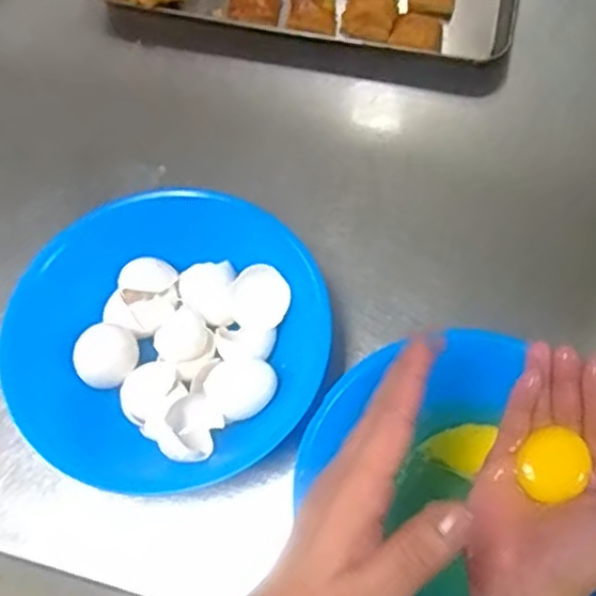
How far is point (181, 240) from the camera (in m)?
0.494
